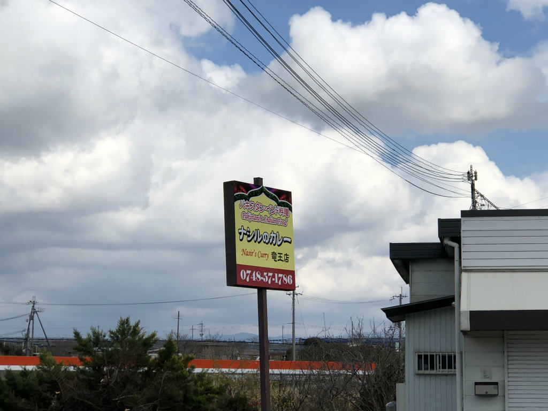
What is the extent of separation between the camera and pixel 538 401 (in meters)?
11.7

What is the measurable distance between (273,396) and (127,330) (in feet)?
34.0

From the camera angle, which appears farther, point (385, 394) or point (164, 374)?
point (385, 394)

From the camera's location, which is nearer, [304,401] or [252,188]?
[252,188]

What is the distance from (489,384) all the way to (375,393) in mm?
9414

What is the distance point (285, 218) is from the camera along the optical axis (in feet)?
42.6

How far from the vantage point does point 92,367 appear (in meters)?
11.7

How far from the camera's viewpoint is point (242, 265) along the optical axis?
38.5ft

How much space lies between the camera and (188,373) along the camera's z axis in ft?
41.0

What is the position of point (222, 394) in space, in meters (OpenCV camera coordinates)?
(-1.01, 3.74, 13.09)

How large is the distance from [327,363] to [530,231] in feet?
33.5

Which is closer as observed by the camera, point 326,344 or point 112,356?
point 112,356

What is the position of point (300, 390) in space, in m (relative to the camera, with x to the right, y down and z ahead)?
(0.86, 6.04, 21.61)

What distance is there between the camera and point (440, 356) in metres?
14.8

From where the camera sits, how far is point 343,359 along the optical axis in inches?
838

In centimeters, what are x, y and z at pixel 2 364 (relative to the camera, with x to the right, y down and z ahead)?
(-1315, 771, 3206)

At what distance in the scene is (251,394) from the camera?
21312mm

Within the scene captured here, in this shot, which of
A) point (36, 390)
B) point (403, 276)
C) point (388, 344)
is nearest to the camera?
point (36, 390)

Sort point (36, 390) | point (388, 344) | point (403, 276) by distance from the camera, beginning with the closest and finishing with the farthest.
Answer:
point (36, 390), point (403, 276), point (388, 344)

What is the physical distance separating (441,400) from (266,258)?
5471mm

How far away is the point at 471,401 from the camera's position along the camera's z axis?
12.1 meters

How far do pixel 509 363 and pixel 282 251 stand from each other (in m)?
4.59

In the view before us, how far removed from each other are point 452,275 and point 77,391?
9290 mm
